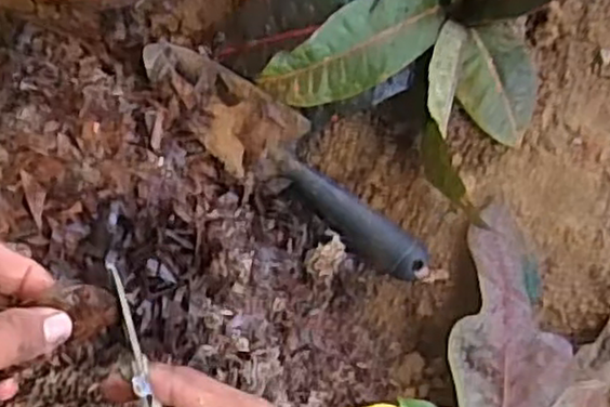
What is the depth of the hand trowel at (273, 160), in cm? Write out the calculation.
Endpoints: (141, 61), (425, 252)
Real span ≈ 25.7 cm
Span in the image = √((425 − 141)² + (252 − 61)²) = 342 px
Focal length ≈ 770 px
Depth = focal length × real span ÷ span in the image = 770 × 25.7 ÷ 342 = 57.9 cm
